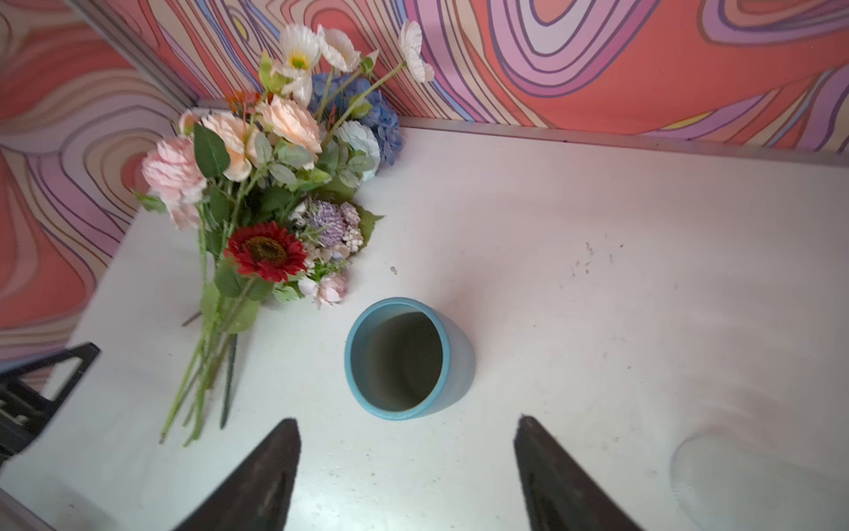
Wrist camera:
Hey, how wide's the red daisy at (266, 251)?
About 7.9cm, judging by the image.
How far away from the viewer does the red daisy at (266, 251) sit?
About 36.5cm.
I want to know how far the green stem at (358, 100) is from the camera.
40.8cm from the camera.
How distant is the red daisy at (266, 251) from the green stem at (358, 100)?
Around 22.6cm.
